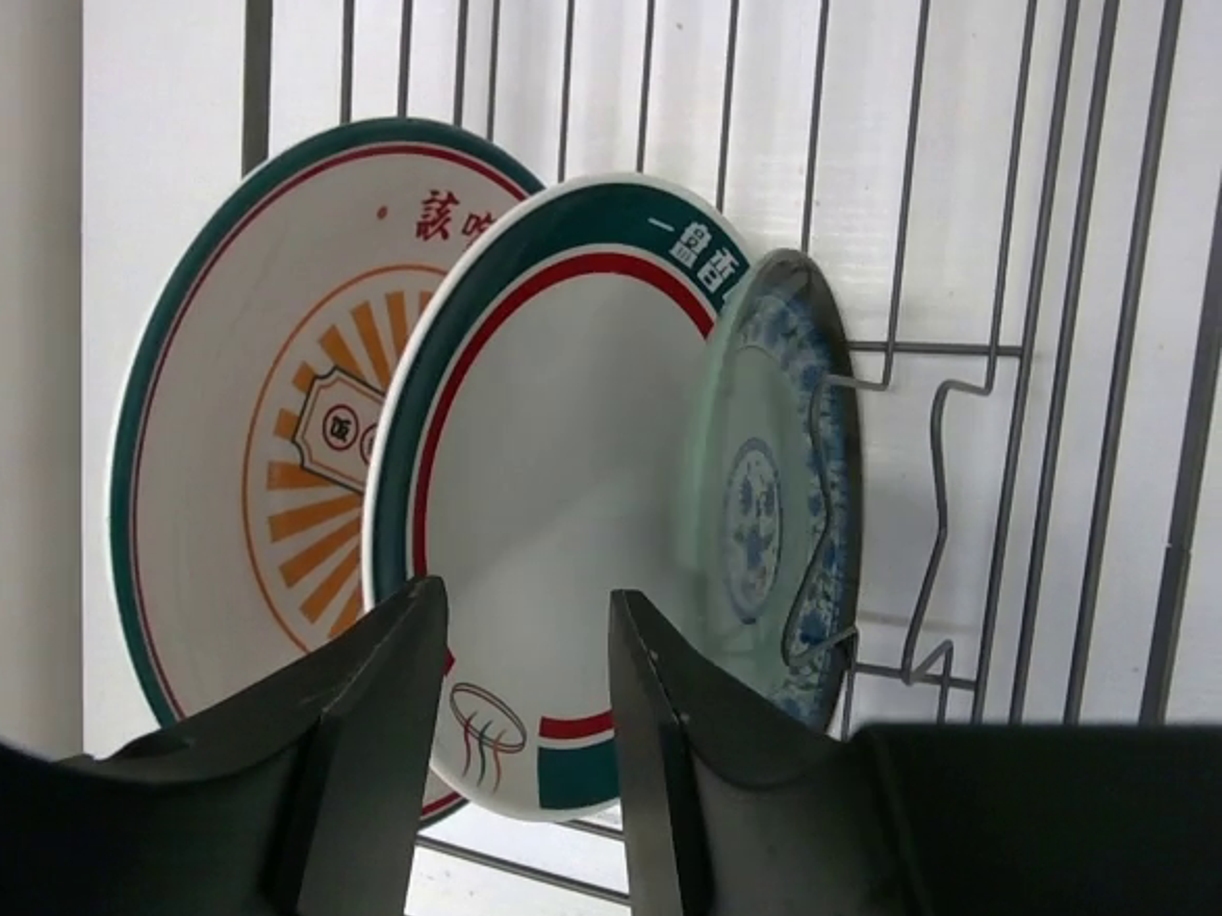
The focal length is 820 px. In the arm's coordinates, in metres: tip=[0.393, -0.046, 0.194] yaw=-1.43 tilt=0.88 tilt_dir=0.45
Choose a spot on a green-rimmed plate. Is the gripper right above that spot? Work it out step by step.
Green-rimmed plate: at (525, 459)
Going straight down, the gripper lands at: (657, 545)
Offset right in the picture ≈ -0.026 m
Offset up in the picture ≈ 0.025 m
Picture right, in the arm's axes = (cos(yaw), sin(yaw)) = (cos(-1.43), sin(-1.43)) = (0.140, -0.990)
Picture up, in the arm's axes = (-sin(yaw), cos(yaw)) = (0.990, 0.140)
Move = offset right × picture right + offset up × picture up = -0.026 × (0.140, -0.990) + 0.025 × (0.990, 0.140) = (0.021, 0.029) m
New position = tip + move = (0.393, -0.046) + (0.021, 0.029) = (0.414, -0.017) m
Length of the move = √(0.021² + 0.029²) = 0.036 m
Lined up (within 0.02 m)? 0.036 ≥ 0.02, so no
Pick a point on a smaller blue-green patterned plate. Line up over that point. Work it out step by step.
Smaller blue-green patterned plate: at (752, 511)
Going straight down, the gripper lands at: (657, 545)
Offset right in the picture ≈ 0.029 m
Offset up in the picture ≈ 0.011 m
Picture right, in the arm's axes = (cos(yaw), sin(yaw)) = (cos(-1.43), sin(-1.43)) = (0.140, -0.990)
Picture up, in the arm's axes = (-sin(yaw), cos(yaw)) = (0.990, 0.140)
Move = offset right × picture right + offset up × picture up = 0.029 × (0.140, -0.990) + 0.011 × (0.990, 0.140) = (0.015, -0.027) m
New position = tip + move = (0.393, -0.046) + (0.015, -0.027) = (0.408, -0.073) m
Length of the move = √(0.015² + (-0.027)²) = 0.031 m
Lined up before moving (within 0.02 m)? 0.031 ≥ 0.02, so no
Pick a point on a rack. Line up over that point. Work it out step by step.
Rack: at (937, 667)
Going straight down, the gripper lands at: (657, 545)
Offset right in the picture ≈ 0.086 m
Offset up in the picture ≈ -0.049 m
Picture right, in the arm's axes = (cos(yaw), sin(yaw)) = (cos(-1.43), sin(-1.43)) = (0.140, -0.990)
Picture up, in the arm's axes = (-sin(yaw), cos(yaw)) = (0.990, 0.140)
Move = offset right × picture right + offset up × picture up = 0.086 × (0.140, -0.990) + (-0.049) × (0.990, 0.140) = (-0.036, -0.092) m
New position = tip + move = (0.393, -0.046) + (-0.036, -0.092) = (0.357, -0.138) m
Length of the move = √((-0.036)² + (-0.092)²) = 0.099 m
Lined up before moving (within 0.02 m)? 0.099 ≥ 0.02, so no
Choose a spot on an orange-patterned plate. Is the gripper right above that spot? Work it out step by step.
Orange-patterned plate: at (290, 307)
Going straight down, the gripper lands at: (657, 545)
Offset right in the picture ≈ -0.075 m
Offset up in the picture ≈ 0.062 m
Picture right, in the arm's axes = (cos(yaw), sin(yaw)) = (cos(-1.43), sin(-1.43)) = (0.140, -0.990)
Picture up, in the arm's axes = (-sin(yaw), cos(yaw)) = (0.990, 0.140)
Move = offset right × picture right + offset up × picture up = -0.075 × (0.140, -0.990) + 0.062 × (0.990, 0.140) = (0.051, 0.083) m
New position = tip + move = (0.393, -0.046) + (0.051, 0.083) = (0.444, 0.037) m
Length of the move = √(0.051² + 0.083²) = 0.097 m
Lined up (within 0.02 m)? 0.097 ≥ 0.02, so no
